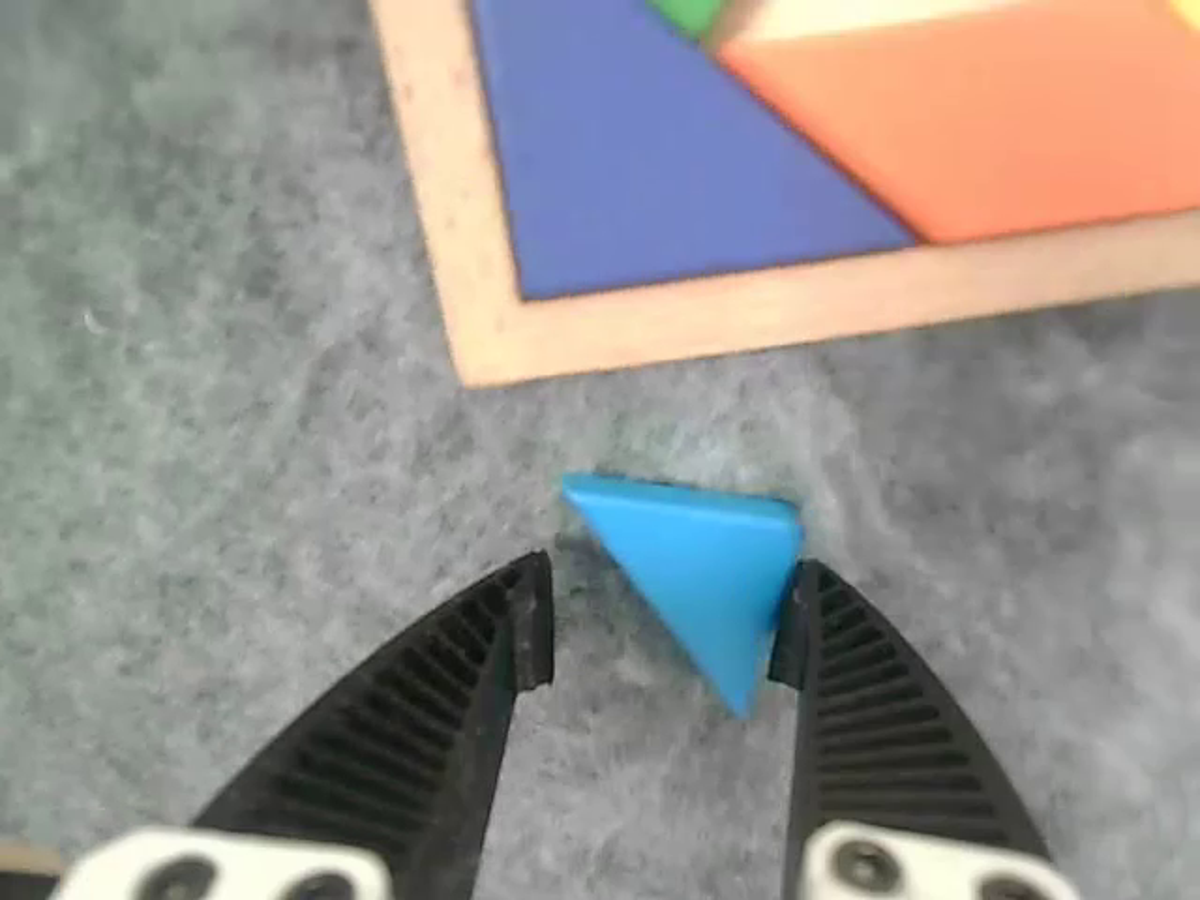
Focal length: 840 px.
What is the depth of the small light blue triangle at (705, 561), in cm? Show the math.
True span ≈ 2.4 cm
Endpoints: (650, 606), (783, 500)
Apparent span = √((783 − 650)² + (606 − 500)²) = 170 px
Distance = focal length × true span ÷ apparent span = 840 × 2.4 ÷ 170 = 11.9 cm
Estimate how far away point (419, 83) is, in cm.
9.8
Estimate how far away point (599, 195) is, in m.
0.101
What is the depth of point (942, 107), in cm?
10.3
